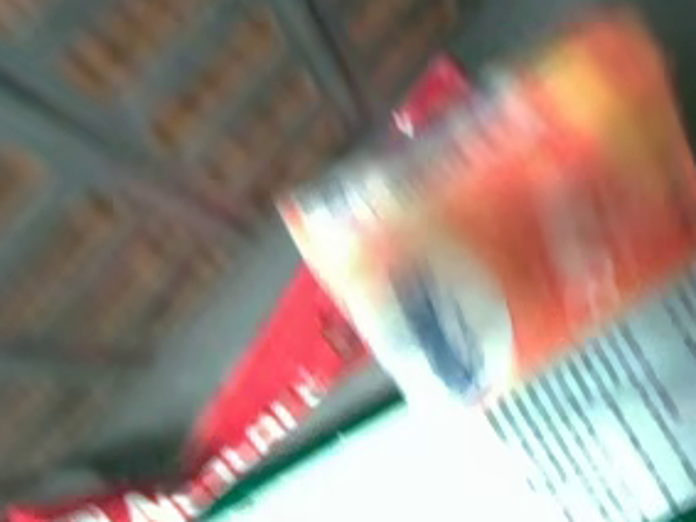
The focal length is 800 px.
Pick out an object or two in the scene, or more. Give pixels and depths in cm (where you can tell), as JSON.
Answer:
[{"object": "orange packet", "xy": [527, 198]}, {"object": "red wrapper", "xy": [195, 469], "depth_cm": 17.9}]

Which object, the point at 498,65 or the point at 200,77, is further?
the point at 498,65

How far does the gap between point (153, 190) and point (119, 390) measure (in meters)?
0.064

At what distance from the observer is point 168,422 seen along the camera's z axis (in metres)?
0.185

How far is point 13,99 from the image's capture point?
0.305 ft

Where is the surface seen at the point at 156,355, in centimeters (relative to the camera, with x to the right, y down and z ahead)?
(-4.1, 2.1, 17.9)

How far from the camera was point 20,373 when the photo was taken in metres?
0.140

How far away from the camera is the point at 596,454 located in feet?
0.558

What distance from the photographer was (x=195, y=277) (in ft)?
0.542

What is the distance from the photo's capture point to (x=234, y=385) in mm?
182

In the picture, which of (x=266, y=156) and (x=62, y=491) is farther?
(x=62, y=491)

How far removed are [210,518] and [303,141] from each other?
3.35 inches

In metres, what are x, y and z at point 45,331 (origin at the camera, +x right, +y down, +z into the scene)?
(-0.049, 0.012, 0.136)

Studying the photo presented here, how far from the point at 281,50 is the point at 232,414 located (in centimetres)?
8.5

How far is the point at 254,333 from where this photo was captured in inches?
7.23

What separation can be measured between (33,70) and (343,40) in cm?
6.2

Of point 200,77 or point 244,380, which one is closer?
point 200,77

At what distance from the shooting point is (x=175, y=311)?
0.557 ft
